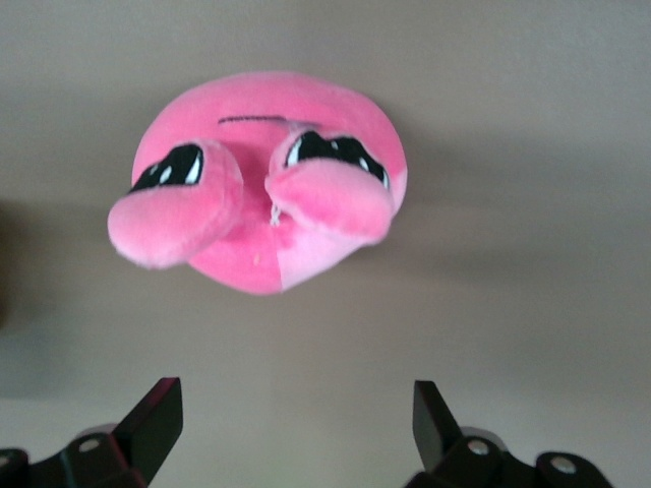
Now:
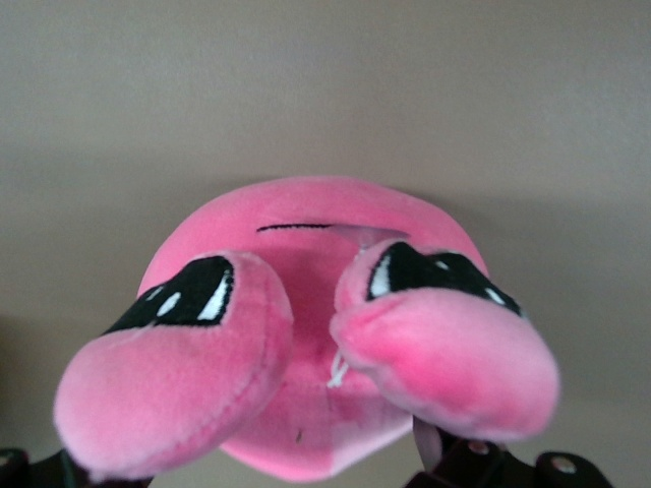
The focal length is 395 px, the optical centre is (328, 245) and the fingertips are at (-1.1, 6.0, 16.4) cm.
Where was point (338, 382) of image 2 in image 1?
[276, 221]
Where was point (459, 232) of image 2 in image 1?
[378, 117]
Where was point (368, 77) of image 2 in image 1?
out of view
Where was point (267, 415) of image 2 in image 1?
[234, 247]
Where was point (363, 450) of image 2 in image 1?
[305, 271]
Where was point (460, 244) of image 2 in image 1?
[375, 128]
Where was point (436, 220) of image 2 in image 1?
[358, 108]
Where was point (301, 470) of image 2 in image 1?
[262, 285]
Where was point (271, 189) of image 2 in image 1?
[227, 87]
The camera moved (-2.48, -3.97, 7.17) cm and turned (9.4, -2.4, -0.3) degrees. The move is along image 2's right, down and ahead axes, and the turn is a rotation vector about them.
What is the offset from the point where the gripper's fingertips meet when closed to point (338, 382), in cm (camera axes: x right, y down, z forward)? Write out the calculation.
Same point in image 1: (276, 221)
Lens distortion: small
Corrected for the turn = (276, 221) rotated by (-9.4, 2.4, 0.3) degrees = (293, 286)
Parallax in y = 286 - 382 = -96 px
Pixels from centre = 286 - 245 = 41 px
Depth = (focal length * move down - pixels from centre * move ahead) / parallax = (395 * (-3.97) - 41 * 7.17) / (-96) = (-1568.15 - 293.97) / (-96) = -1862.12 / (-96) = 19.4 cm
Right of the camera = (x - centre x) * depth / focal length = (338 - 328) * 19.4 / 395 = 0.5 cm
Down from the camera = (y - centre y) * depth / focal length = (382 - 245) * 19.4 / 395 = 6.7 cm
From the fingertips = (right, down, depth) - fingertips = (0.5, 6.7, 19.4) - (-1.1, 6.0, 16.4) = (1.6, 0.7, 3.0) cm
Would the fingertips close on that exact spot? no
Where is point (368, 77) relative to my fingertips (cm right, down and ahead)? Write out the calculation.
Same point in image 1: out of view, so can't triangulate
Depth by eye ~ 24.2 cm
Right of the camera = (x - centre x) * depth / focal length = (368 - 328) * 24.2 / 395 = 2.5 cm
Down from the camera = (y - centre y) * depth / focal length = (77 - 245) * 24.2 / 395 = -10.3 cm
From the fingertips = (right, down, depth) - fingertips = (2.5, -10.3, 24.2) - (-1.1, 6.0, 16.4) = (3.6, -16.3, 7.8) cm
Would the fingertips close on that exact spot? no
